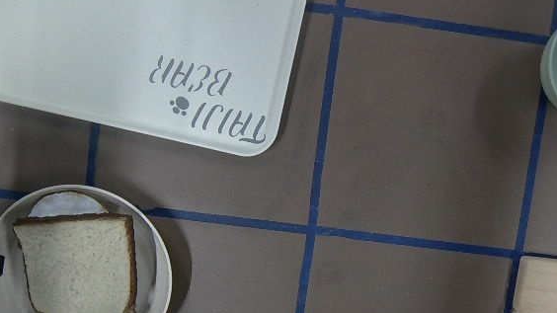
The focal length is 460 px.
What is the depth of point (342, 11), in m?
0.49
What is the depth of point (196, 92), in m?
0.49
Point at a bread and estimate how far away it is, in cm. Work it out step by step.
Position in the image: (80, 261)
Edge pixels: (27, 281), (135, 274)
Apparent size = √((135 − 27)² + (281 − 274)²) = 108 px
Actual size ≈ 11.5 cm
Distance = focal length × actual size ÷ apparent size = 460 × 11.5 ÷ 108 = 49.0 cm
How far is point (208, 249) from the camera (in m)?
0.51
